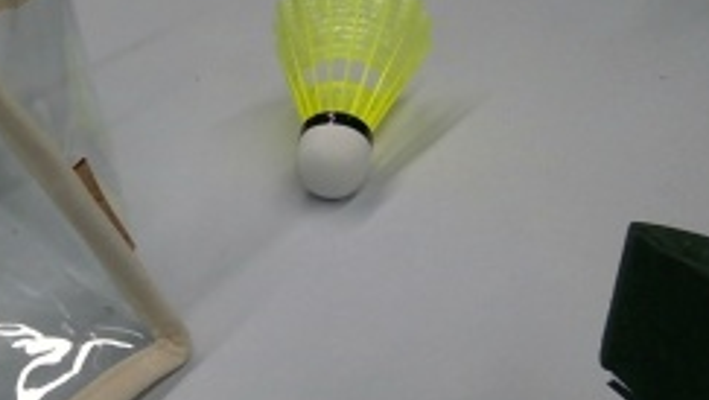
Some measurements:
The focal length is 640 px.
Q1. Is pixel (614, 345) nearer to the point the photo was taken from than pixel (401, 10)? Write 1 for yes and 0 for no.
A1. 1

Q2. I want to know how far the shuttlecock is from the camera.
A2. 234 mm

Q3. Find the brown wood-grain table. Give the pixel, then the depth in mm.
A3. I can't see the brown wood-grain table here.

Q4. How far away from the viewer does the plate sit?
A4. No plate in view, so I can't say.

